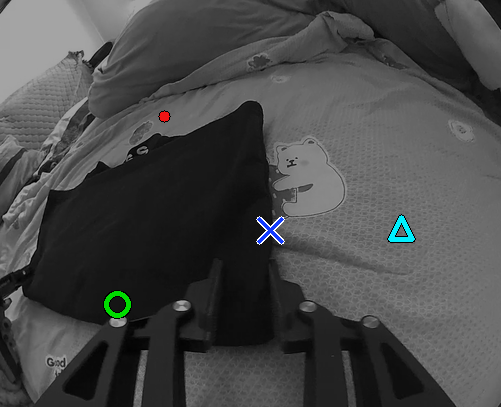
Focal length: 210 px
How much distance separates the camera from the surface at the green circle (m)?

0.122

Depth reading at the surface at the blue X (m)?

0.133

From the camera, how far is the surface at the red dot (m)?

0.353

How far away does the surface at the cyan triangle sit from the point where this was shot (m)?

0.111

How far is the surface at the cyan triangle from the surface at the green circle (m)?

0.209

